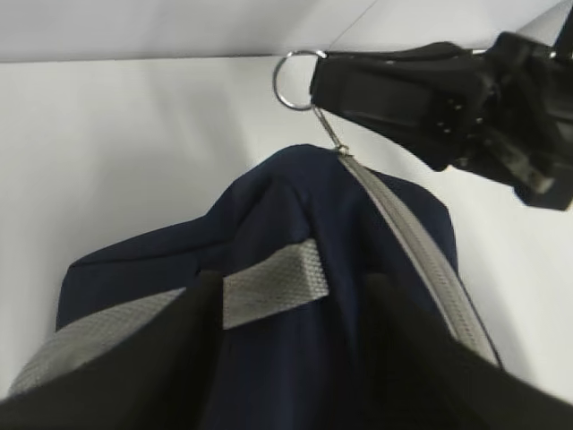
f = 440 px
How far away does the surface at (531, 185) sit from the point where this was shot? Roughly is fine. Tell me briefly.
Close to 18 centimeters.
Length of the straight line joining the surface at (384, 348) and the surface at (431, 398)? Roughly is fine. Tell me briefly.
Straight line: 3 centimeters.
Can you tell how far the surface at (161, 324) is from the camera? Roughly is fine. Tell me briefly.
About 9 centimeters.
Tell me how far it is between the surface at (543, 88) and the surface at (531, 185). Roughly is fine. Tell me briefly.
approx 5 centimeters
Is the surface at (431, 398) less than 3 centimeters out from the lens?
no
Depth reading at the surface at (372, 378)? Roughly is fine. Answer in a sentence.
I'd estimate 10 centimeters.
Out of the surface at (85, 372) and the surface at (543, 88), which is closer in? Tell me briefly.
The surface at (85, 372), it seems.
